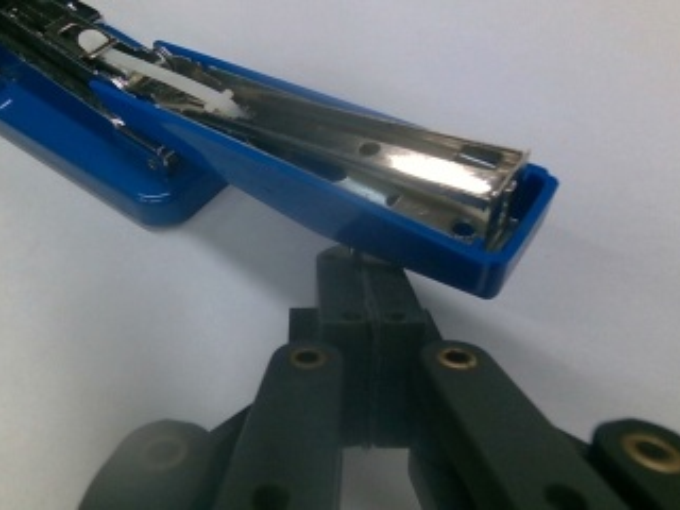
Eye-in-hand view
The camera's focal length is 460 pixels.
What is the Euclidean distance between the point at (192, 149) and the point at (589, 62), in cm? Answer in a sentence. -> The real-world distance between the point at (192, 149) and the point at (589, 62) is approximately 15.4 centimetres.
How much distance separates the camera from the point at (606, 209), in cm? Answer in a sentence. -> From where the picture was taken, the point at (606, 209) is about 14.0 centimetres away.
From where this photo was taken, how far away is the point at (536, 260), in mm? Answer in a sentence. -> Measured from the camera, the point at (536, 260) is 129 millimetres away.
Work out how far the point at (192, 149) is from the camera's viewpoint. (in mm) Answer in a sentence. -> The depth of the point at (192, 149) is 112 millimetres.
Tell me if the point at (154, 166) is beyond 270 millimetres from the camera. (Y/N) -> N
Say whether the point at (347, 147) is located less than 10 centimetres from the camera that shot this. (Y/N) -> Y
